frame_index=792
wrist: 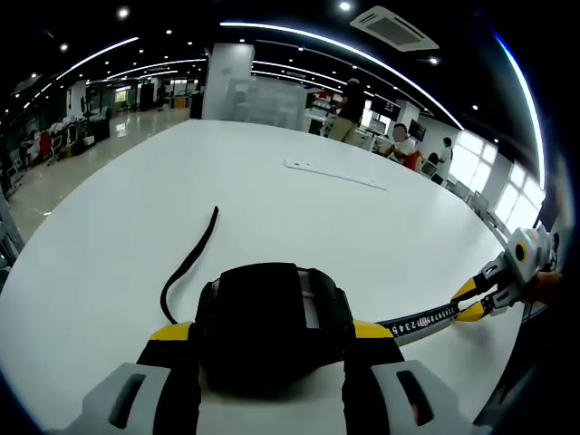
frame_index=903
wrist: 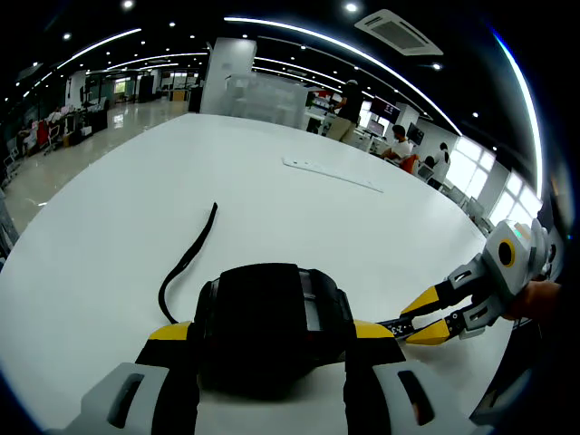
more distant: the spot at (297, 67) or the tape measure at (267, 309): the spot at (297, 67)
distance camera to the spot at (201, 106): 4.236 m
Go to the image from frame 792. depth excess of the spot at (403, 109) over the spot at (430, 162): 1.665 m
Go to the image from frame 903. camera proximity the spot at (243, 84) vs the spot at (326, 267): the spot at (326, 267)
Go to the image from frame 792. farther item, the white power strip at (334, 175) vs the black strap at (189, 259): the white power strip
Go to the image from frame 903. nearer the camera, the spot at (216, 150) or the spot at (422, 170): the spot at (216, 150)
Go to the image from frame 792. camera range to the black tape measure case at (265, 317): 0.066 m
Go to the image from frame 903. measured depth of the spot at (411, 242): 0.309 m
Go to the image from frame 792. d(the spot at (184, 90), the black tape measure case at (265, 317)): 6.548 m
